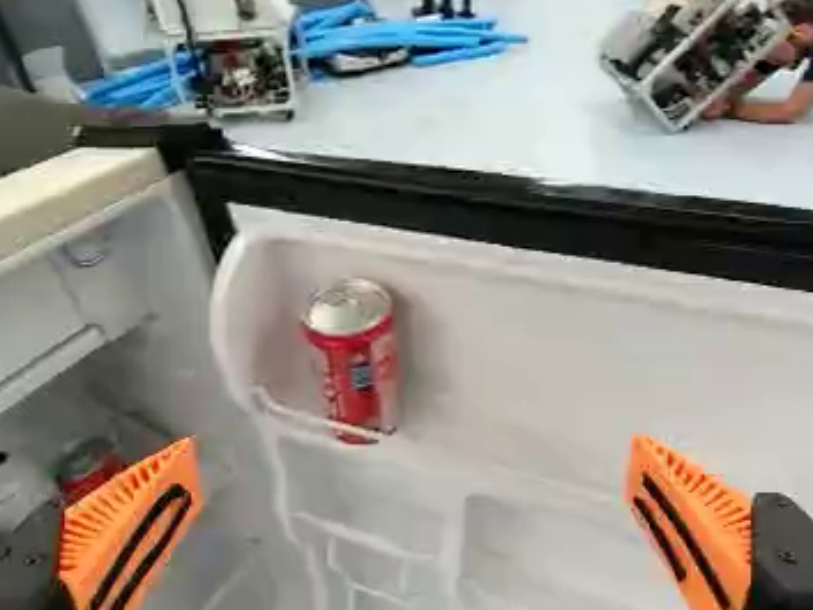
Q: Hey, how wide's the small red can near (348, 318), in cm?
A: ~5.0 centimeters
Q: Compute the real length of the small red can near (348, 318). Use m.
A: ~0.093 meters
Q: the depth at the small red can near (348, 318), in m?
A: ~0.324 meters
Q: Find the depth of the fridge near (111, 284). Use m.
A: ~0.443 meters
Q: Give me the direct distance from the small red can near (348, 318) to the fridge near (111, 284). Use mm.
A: ~241 millimeters
